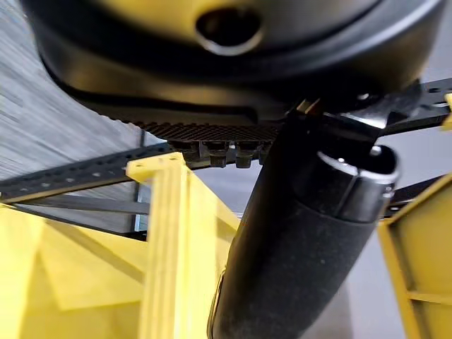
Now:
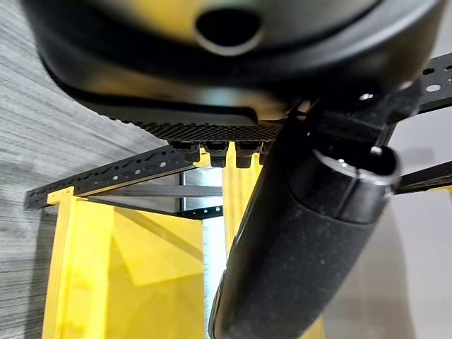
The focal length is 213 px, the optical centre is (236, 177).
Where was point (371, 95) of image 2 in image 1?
on the gripper
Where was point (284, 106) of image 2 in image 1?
on the gripper
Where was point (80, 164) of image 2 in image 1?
[18, 171]
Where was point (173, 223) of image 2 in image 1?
[117, 243]
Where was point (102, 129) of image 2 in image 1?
[50, 139]
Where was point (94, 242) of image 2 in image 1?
[16, 257]
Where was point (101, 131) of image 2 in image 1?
[50, 140]
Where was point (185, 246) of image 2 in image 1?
[128, 268]
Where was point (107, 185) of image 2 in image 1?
[38, 193]
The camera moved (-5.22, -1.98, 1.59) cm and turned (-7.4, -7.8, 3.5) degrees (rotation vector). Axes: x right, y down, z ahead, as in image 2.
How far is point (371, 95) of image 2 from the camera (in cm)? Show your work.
Same point in image 1: it moves with the camera, so can't triangulate
Estimated depth ≈ 5.5 cm
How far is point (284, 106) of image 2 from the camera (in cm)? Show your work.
Same point in image 1: it moves with the camera, so can't triangulate
Estimated depth ≈ 6.0 cm
